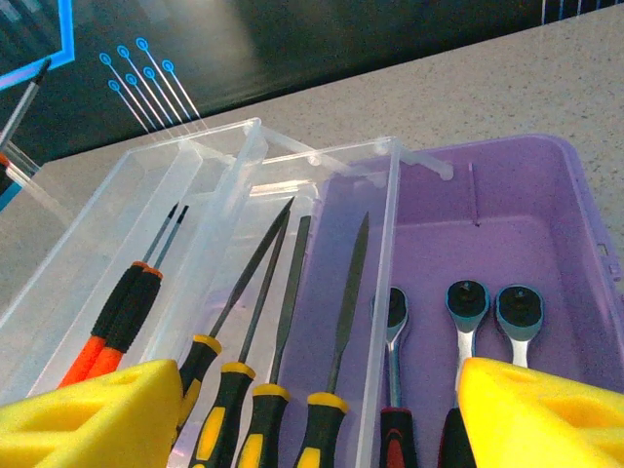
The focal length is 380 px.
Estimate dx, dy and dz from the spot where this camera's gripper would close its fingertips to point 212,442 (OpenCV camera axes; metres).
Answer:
(-0.045, 0.054, 0.072)

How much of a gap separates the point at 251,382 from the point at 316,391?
0.035 m

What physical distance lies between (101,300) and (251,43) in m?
0.442

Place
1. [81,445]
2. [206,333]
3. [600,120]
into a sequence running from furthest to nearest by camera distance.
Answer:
[600,120]
[206,333]
[81,445]

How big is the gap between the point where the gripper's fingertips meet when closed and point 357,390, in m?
0.081

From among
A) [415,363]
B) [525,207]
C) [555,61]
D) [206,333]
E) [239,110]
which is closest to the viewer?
[206,333]

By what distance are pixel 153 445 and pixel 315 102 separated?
1.599 feet

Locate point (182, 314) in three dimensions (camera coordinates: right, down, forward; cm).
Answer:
(-6.1, 3.6, 17.7)

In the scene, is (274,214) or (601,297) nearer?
(601,297)

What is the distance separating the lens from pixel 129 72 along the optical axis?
1.923 feet

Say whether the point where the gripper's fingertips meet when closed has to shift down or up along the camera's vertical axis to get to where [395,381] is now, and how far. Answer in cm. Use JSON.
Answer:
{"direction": "down", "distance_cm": 5.2}

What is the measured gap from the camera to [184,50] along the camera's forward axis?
547mm

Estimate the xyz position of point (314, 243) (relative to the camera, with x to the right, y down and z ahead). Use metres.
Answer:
(0.001, 0.003, 0.238)

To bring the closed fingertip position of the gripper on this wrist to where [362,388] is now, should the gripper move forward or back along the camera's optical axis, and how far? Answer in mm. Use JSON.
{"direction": "forward", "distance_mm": 72}

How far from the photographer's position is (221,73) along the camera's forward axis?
565 millimetres

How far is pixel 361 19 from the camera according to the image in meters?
0.483

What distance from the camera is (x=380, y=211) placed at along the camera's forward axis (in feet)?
0.769

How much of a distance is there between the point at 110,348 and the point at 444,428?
0.178 m

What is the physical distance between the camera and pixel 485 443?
0.263 ft

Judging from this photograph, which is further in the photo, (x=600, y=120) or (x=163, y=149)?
(x=600, y=120)

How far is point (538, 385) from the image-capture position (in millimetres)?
73

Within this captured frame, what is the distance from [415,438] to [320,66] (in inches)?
19.00

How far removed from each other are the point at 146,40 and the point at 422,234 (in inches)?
19.40

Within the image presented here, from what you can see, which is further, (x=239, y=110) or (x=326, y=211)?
(x=239, y=110)

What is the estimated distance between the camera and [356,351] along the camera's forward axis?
178mm

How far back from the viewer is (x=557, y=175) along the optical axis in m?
0.235

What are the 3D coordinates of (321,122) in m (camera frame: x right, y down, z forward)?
(0.010, -0.143, 0.474)
